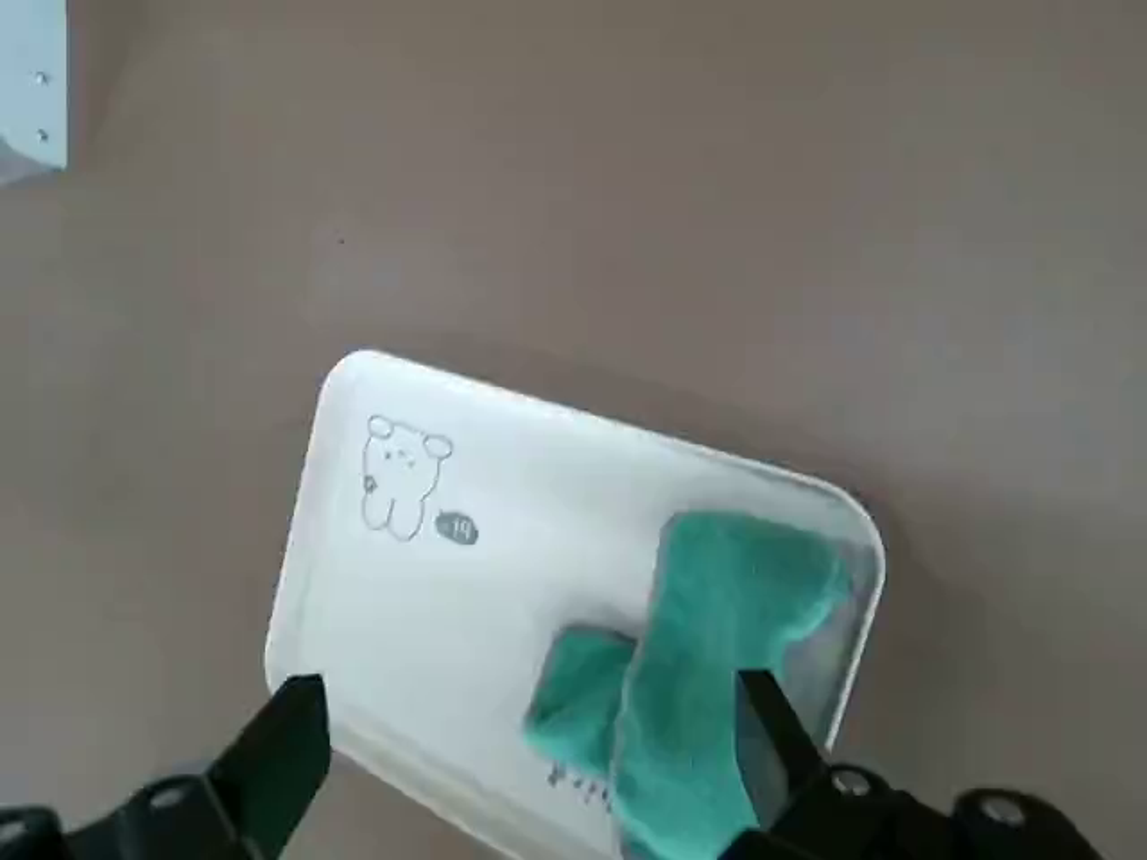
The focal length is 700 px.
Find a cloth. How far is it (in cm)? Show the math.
Location: (701, 663)
Endpoints: (620, 826), (740, 513)
Apparent span = √((740 − 620)² + (826 − 513)²) = 335 px
Physical span ≈ 14.8 cm
Distance from the camera = focal length × physical span / apparent span = 700 × 14.8 / 335 = 30.9 cm
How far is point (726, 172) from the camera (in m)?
0.32
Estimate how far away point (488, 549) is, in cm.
36.2
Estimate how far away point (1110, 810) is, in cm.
24.9
